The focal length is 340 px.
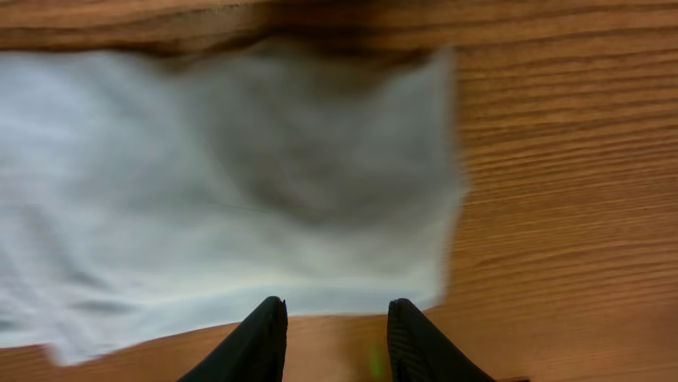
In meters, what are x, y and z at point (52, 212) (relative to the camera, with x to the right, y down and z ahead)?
(-0.142, 0.012, 0.171)

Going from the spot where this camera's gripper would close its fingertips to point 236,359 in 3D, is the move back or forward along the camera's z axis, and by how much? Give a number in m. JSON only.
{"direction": "back", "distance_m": 0.035}

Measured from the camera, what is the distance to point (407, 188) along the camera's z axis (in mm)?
177

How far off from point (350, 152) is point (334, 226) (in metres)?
0.05

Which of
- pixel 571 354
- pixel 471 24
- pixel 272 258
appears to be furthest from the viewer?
pixel 571 354

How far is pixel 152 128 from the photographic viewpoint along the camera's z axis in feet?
0.48

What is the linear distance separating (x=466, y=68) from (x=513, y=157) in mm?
56

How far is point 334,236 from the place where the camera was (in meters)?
0.19

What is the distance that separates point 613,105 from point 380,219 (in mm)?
120

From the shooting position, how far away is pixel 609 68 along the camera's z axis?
14.3 centimetres

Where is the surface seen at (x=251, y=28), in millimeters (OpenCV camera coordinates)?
(-31, -59, 125)

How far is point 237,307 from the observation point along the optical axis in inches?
9.08

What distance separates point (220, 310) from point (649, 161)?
265 millimetres

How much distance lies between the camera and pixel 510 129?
159 millimetres

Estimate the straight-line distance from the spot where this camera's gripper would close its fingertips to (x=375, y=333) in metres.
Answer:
0.19

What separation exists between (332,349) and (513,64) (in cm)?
23.7

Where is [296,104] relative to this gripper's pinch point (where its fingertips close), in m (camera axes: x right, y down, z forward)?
(-0.016, -0.070, 0.049)

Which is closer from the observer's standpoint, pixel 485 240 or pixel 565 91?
pixel 565 91

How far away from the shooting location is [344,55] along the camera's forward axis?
0.436ft

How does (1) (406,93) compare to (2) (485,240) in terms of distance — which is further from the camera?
(2) (485,240)

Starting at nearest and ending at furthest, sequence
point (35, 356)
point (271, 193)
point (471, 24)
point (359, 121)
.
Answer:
point (471, 24)
point (359, 121)
point (271, 193)
point (35, 356)

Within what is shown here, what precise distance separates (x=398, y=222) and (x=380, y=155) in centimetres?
4.7

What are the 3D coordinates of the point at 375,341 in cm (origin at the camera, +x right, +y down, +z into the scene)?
(3.1, 12.0, 27.1)

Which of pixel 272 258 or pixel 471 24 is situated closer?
pixel 471 24

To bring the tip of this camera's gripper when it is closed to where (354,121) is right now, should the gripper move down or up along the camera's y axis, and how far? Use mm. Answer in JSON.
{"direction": "up", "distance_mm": 65}

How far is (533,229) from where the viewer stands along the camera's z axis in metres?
0.20

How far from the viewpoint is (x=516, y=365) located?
0.32m
